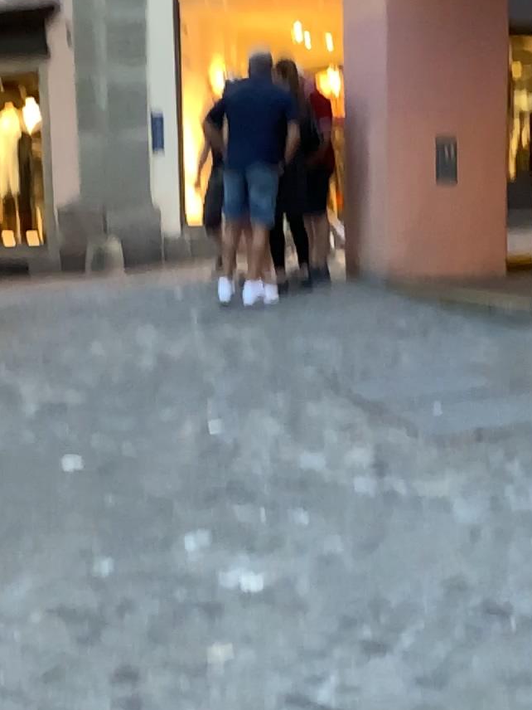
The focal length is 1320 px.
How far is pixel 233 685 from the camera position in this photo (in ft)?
10.1

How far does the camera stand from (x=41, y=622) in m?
3.63

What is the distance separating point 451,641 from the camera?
3216 mm

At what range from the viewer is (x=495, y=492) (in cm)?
456

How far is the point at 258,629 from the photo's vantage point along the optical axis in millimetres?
3425

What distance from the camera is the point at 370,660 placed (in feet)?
10.3
